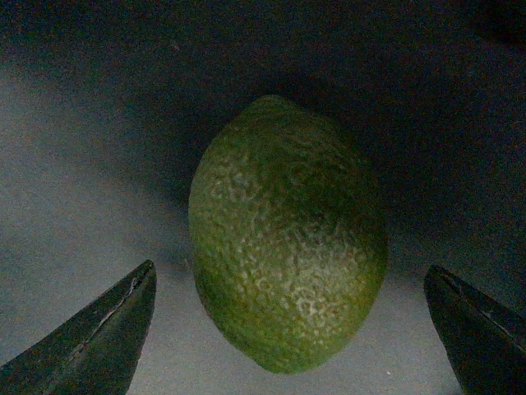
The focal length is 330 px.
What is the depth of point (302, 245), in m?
0.079
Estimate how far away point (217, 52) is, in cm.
12.9
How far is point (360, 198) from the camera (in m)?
0.086
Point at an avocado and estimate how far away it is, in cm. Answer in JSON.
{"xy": [288, 238], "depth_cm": 7.8}
